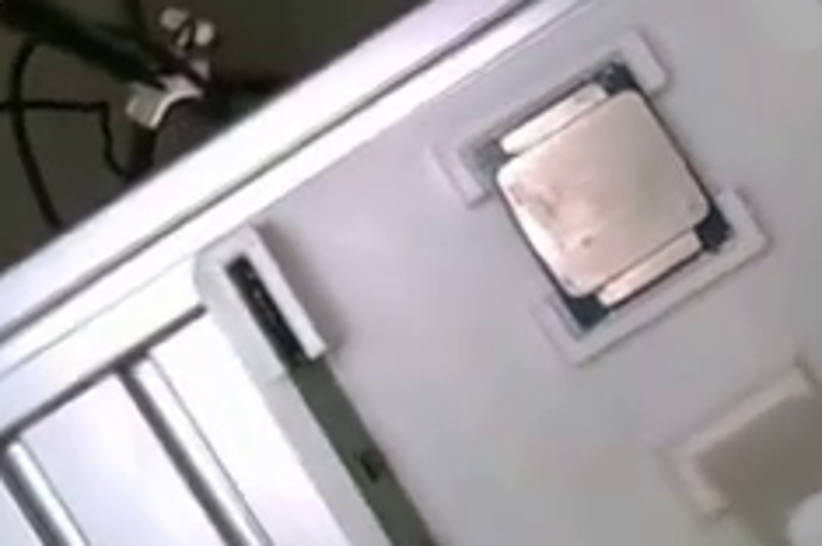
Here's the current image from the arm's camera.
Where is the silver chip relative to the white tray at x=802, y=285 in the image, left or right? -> left
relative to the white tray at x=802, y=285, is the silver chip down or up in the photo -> up
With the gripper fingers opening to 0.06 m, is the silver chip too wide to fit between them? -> no
